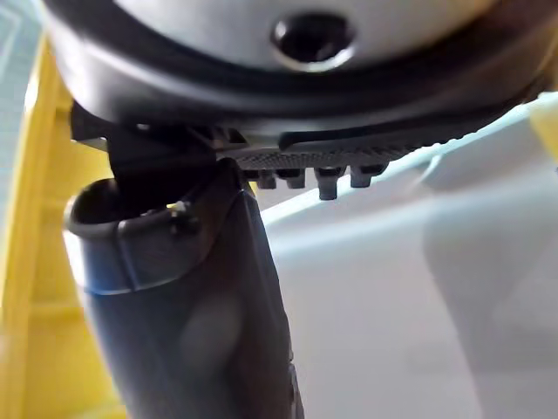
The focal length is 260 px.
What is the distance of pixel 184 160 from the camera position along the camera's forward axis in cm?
6.4

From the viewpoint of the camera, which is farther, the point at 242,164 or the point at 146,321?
the point at 242,164

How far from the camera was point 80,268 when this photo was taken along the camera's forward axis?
5.7 cm

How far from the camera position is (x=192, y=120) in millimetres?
61

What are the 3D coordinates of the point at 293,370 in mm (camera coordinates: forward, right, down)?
(92, 3, 54)

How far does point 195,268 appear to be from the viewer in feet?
0.201

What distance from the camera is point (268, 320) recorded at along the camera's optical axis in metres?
0.075

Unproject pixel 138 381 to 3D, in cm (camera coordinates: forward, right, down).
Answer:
(6.4, -3.6, 4.1)

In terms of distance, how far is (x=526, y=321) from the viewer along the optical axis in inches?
7.75

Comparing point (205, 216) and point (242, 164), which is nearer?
point (205, 216)

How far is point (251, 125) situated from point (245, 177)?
2.4 cm

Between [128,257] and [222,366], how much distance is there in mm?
35

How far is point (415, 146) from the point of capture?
0.070 meters

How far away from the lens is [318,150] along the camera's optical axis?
75 millimetres

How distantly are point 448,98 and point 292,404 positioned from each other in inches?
3.84

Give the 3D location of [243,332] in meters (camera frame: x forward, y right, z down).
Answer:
(0.067, -0.010, 0.030)

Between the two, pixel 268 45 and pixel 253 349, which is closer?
pixel 268 45

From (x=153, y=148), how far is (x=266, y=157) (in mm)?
30

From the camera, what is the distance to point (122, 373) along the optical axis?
0.064 metres

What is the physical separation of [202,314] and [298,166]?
52mm
